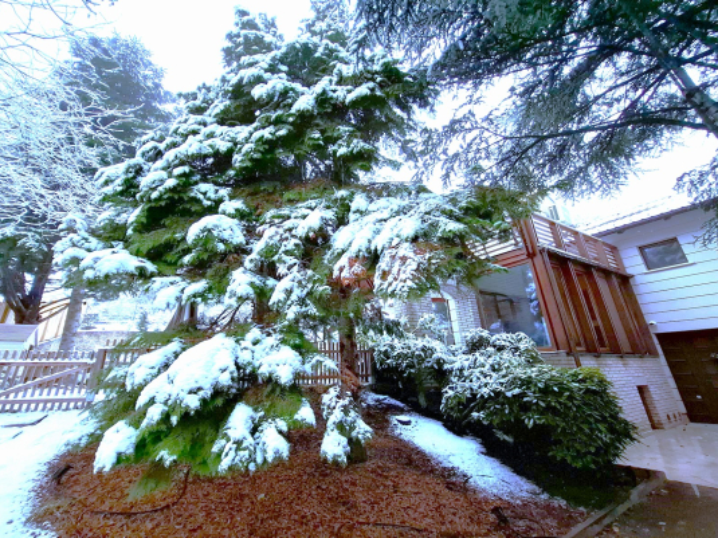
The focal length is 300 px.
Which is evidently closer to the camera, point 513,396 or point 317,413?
point 513,396

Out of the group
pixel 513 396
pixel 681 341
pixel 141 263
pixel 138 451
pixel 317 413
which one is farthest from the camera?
pixel 681 341

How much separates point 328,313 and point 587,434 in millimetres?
3038

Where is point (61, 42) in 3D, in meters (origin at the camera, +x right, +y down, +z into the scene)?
(-3.11, -2.36, 3.02)

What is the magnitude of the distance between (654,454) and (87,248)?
8878 millimetres

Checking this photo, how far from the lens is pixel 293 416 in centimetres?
229

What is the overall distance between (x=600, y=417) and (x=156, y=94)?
15.1 meters

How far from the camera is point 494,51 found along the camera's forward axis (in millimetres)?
3619

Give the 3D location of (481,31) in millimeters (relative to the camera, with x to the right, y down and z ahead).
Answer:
(1370, -2697, 3466)

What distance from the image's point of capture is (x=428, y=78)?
4.01m

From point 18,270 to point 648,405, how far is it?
19.3m

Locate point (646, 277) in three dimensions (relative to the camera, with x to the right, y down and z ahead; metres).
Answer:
(7.80, 0.21, 8.52)

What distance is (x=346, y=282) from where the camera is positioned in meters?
2.85

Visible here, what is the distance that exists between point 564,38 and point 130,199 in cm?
563

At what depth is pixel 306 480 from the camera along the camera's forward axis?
312 centimetres

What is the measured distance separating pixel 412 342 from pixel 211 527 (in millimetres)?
4018

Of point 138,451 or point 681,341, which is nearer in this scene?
point 138,451

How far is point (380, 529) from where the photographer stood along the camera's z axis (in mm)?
2472

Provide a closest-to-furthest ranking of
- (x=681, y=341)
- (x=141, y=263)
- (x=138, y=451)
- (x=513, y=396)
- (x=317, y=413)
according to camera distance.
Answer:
(x=138, y=451), (x=141, y=263), (x=513, y=396), (x=317, y=413), (x=681, y=341)

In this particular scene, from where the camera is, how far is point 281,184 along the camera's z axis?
4276mm

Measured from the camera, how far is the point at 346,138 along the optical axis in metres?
3.71

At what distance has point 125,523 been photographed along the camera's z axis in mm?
2377

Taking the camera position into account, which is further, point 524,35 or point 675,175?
point 675,175
